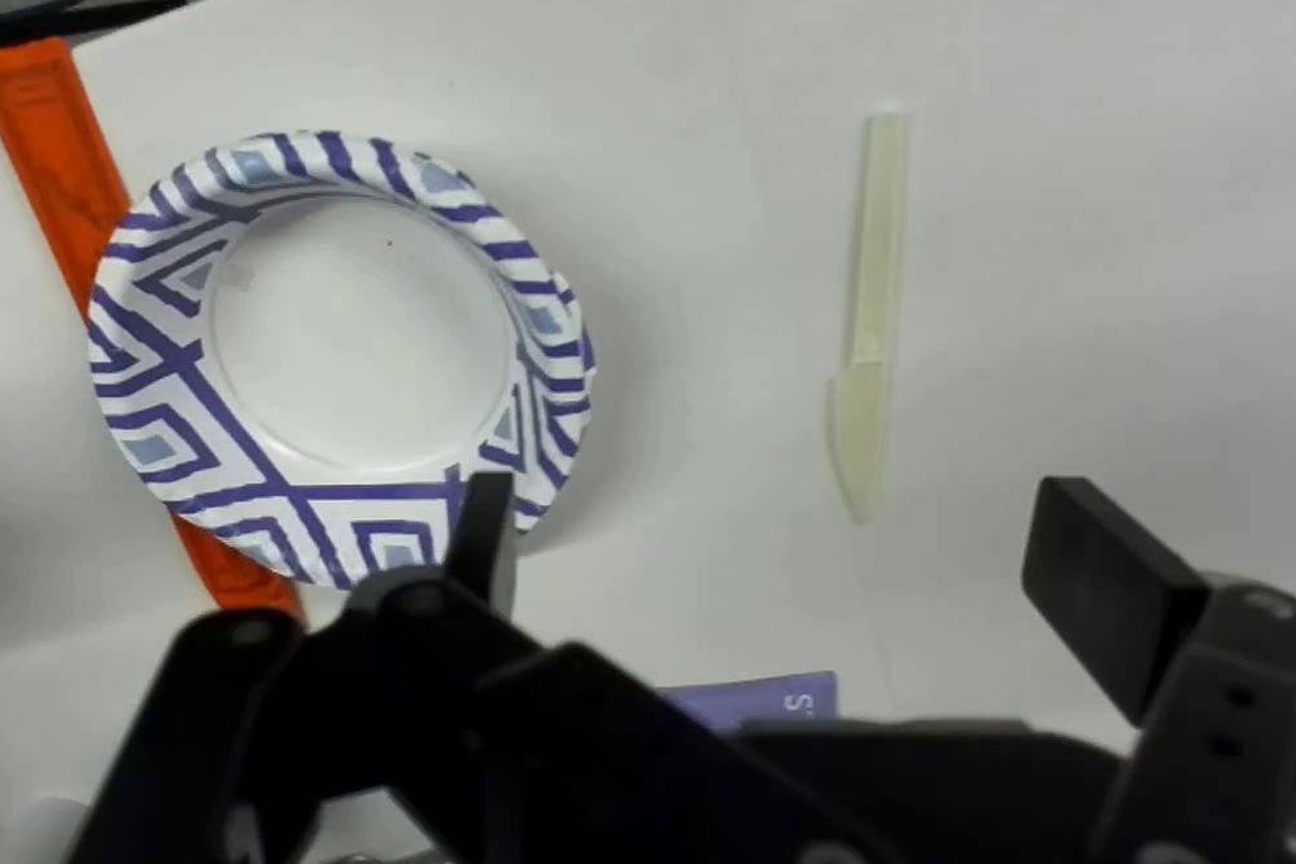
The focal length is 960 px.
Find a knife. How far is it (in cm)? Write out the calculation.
Location: (873, 320)
Edges: (851, 515), (880, 113)
Span in pixels = sqrt((880 - 851)**2 + (515 - 113)**2) = 403 px
Actual span ~ 14.4 cm
Depth = focal length * actual span / span in pixels = 960 * 14.4 / 403 = 34.3 cm
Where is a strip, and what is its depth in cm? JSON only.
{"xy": [48, 150], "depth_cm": 29.2}
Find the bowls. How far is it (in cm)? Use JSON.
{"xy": [360, 333], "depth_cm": 32.0}
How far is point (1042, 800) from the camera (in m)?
0.09
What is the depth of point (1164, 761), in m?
0.08
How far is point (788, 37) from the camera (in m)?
0.28
